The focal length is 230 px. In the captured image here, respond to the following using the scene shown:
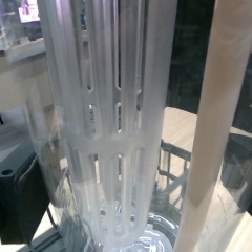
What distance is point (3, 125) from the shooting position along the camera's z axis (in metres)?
2.055

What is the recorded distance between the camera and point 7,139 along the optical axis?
6.008ft

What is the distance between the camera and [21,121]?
212.5 centimetres

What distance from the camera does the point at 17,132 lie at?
6.326 ft

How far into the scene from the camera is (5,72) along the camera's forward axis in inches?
56.73
